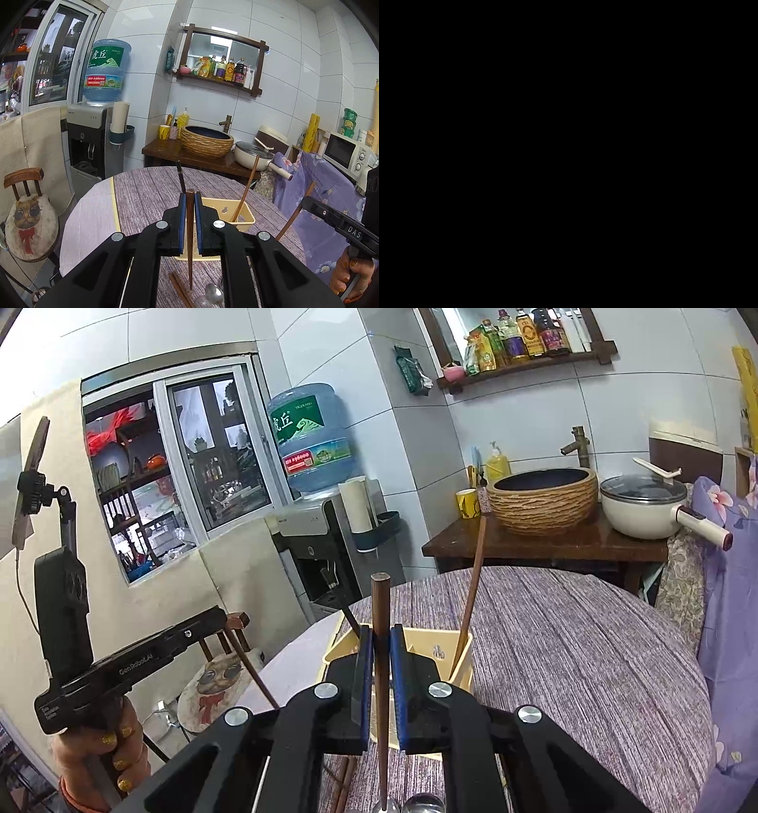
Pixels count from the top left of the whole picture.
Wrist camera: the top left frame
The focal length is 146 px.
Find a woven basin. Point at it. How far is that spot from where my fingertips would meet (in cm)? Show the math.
Where the fingertips would meet: pixel (189, 197), depth: about 13.1 cm
Woven basin: pixel (205, 141), depth: about 85.6 cm
Ahead = object depth - fingertip depth = 85.6 - 13.1 = 72.5 cm
Right of the fingertips: about 9.6 cm
Down from the fingertips: about -14.3 cm
Straight-line distance = sqrt(ahead^2 + right^2 + down^2) = sqrt(72.5^2 + 9.6^2 + (-14.3)^2) = 74.5 cm
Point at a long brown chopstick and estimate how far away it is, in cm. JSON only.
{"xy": [246, 189], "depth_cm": 29.5}
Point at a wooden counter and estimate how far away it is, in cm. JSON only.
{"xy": [165, 152], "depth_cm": 91.5}
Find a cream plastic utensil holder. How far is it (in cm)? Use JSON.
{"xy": [239, 217], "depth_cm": 29.6}
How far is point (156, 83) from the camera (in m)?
0.84
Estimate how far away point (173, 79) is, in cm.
112.7
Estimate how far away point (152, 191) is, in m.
0.51
